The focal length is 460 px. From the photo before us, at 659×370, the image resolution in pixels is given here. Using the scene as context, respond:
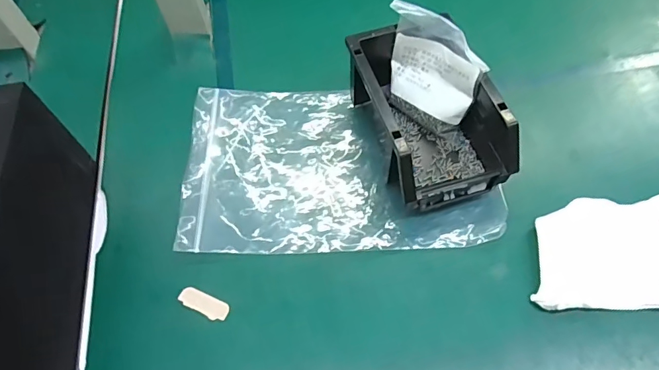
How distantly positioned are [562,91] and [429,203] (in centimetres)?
20.3

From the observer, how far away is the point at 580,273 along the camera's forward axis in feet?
1.172

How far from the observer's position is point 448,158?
41.9 centimetres

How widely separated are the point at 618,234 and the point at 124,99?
1.527 ft

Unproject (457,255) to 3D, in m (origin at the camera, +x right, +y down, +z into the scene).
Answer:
(0.105, 0.058, 0.377)

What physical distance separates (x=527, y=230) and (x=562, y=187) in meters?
0.063

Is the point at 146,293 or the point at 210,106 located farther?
the point at 210,106

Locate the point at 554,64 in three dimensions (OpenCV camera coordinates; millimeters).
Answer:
(238, -128, 487)

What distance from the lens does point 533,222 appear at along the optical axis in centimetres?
38.2

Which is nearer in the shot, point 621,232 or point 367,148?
point 621,232

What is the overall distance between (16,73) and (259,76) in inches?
10.30

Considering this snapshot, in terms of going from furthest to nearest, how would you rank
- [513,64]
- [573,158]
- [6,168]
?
[513,64], [573,158], [6,168]

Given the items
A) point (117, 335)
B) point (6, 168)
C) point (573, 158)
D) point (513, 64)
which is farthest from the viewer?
point (513, 64)

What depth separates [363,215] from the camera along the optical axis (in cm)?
40.1

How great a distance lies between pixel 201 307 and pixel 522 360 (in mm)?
246

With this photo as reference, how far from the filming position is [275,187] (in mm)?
414

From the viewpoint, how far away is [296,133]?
0.447m

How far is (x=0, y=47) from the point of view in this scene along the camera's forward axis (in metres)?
0.480

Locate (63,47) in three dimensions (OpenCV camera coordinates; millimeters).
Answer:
(-304, -157, 525)

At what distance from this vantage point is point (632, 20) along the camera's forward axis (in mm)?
529

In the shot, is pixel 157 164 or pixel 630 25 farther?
pixel 630 25

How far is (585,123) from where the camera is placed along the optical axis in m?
0.445

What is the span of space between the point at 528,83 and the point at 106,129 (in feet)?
1.393
